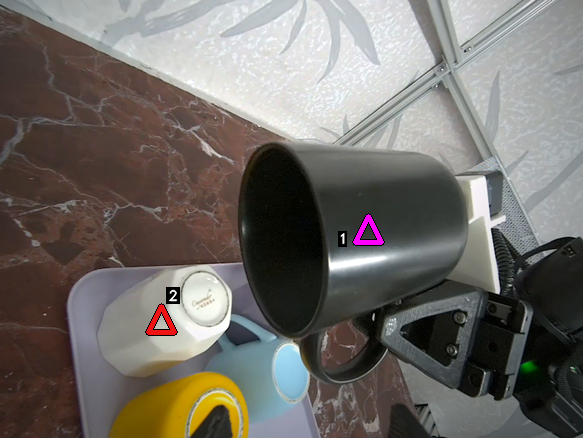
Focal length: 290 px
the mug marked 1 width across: 10.5 cm
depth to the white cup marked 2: 22.4 cm
